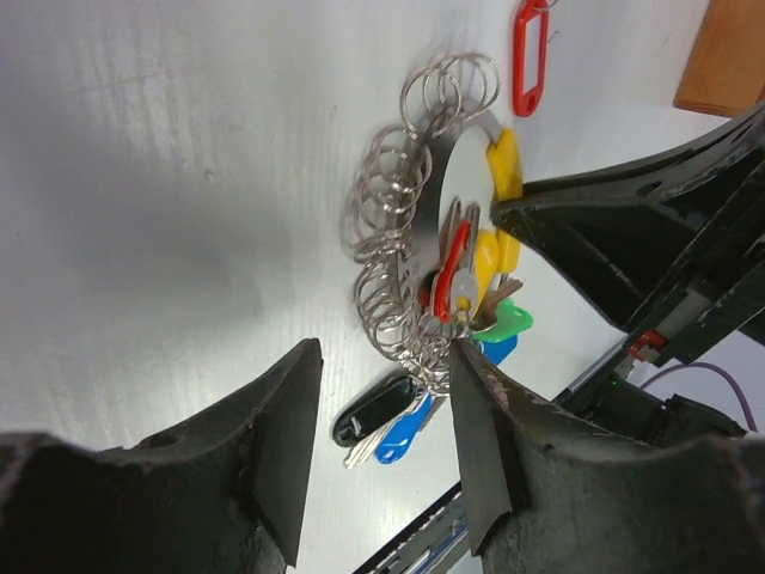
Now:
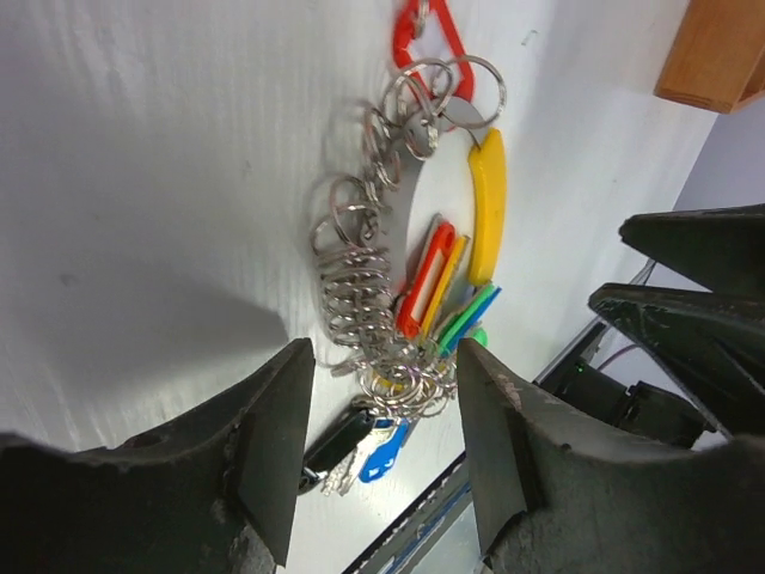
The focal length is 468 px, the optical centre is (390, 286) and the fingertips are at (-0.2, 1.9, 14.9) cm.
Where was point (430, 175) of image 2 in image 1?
[455, 168]
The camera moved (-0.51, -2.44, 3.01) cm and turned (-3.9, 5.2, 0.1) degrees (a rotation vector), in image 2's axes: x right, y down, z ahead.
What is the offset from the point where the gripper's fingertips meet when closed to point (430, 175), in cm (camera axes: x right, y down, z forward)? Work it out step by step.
Match in image 1: (455, 168)
Lens distortion: small
Without the rotation = (455, 168) rotated by (3.9, -5.2, -0.1) degrees = (413, 135)
Parallax in y = 135 - 175 = -40 px
Pixels from centre = 135 - 286 = -151 px
Depth = (focal length * move down - pixels from centre * move ahead) / parallax = (468 * (-2.44) - (-151) * 3.01) / (-40) = (-1141.92 - (-454.51)) / (-40) = -687.41 / (-40) = 17.2 cm
Right of the camera = (x - centre x) * depth / focal length = (430 - 390) * 17.2 / 468 = 1.5 cm
Down from the camera = (y - centre y) * depth / focal length = (175 - 286) * 17.2 / 468 = -4.1 cm
Offset = (right, down, depth) - fingertips = (1.5, -4.1, 17.2) - (-0.2, 1.9, 14.9) = (1.7, -6.0, 2.3) cm
Would closing now pinch that exact spot? no
